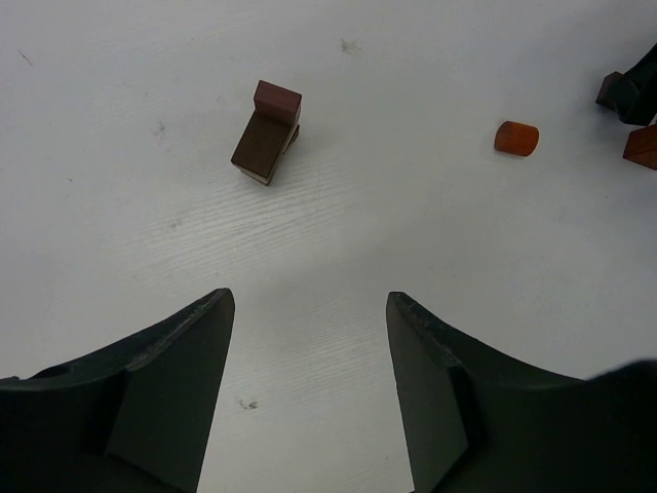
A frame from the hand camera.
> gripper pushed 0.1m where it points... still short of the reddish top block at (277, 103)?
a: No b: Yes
b
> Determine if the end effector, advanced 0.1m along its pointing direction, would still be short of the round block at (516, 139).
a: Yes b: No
a
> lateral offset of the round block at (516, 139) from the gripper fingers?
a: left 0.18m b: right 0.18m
b
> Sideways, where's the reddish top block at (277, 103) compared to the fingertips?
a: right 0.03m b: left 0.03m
b
